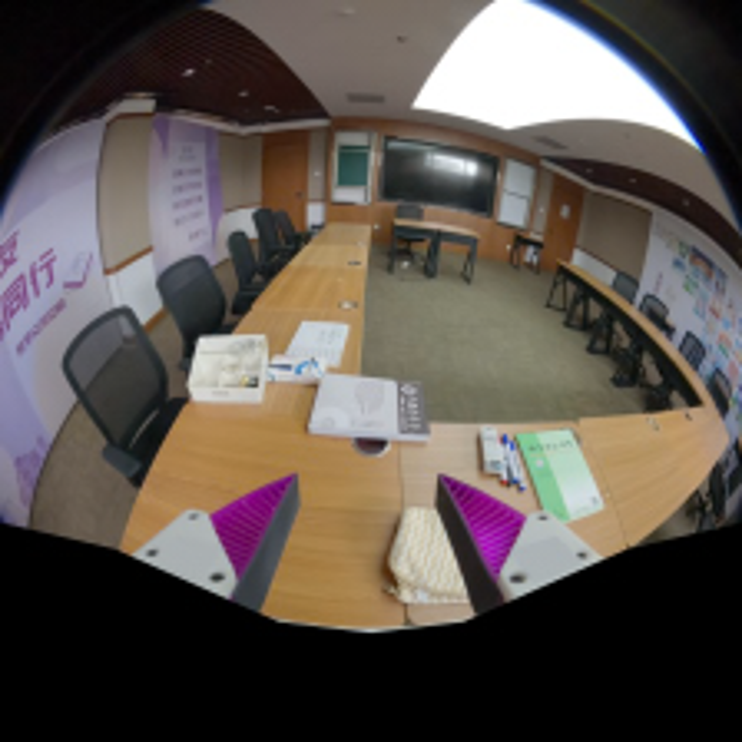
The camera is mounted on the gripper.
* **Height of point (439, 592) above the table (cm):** 2.7
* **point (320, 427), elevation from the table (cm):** 2.1
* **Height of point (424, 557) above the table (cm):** 3.0
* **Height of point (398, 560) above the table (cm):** 3.7
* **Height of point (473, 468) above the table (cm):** 0.0
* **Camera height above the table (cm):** 53.5
